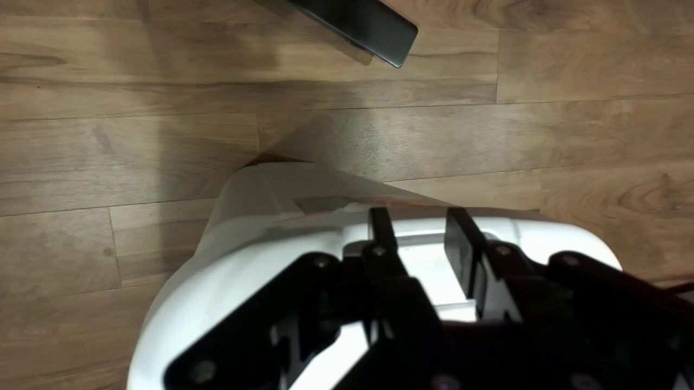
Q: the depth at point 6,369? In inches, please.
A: I'd estimate 26.9 inches.
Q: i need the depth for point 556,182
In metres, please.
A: 0.943 metres.
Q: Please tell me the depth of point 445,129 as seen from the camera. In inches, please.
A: That's 32.9 inches.
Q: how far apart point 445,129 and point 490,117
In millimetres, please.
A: About 110 millimetres, straight-line.
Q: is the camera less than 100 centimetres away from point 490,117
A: Yep
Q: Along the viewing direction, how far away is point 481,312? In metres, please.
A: Somewhere near 0.134 metres.
